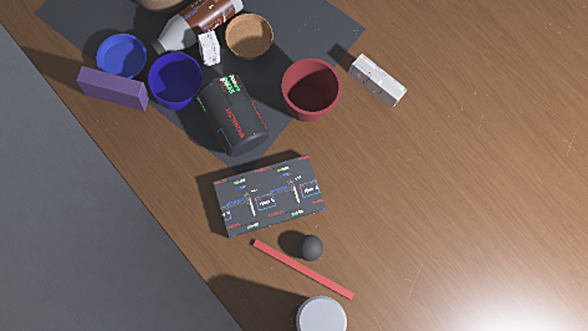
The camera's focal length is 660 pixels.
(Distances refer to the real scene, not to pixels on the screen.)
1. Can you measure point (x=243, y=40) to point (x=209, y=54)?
About 80 mm
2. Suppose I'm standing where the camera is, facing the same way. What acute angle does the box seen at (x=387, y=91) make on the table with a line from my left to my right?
About 41°
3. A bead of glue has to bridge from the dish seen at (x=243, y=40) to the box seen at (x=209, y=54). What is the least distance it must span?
About 19 mm
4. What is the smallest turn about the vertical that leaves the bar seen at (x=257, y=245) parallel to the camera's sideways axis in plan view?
About 28°
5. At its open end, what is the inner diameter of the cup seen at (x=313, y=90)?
About 80 mm
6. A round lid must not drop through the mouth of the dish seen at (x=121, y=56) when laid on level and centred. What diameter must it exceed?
About 73 mm
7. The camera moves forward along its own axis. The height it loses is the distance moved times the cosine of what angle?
About 14°
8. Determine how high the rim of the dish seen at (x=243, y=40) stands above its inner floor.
About 16 mm
